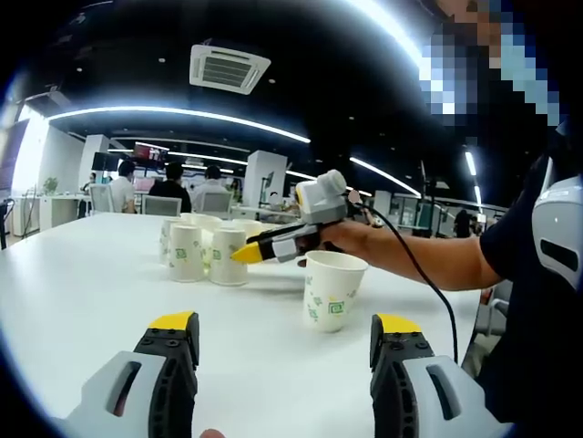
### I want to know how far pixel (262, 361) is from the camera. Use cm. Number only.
13.9

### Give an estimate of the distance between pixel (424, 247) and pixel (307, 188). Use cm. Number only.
20.1

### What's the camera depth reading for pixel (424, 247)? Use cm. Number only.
23.9

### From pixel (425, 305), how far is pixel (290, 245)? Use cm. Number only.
27.0

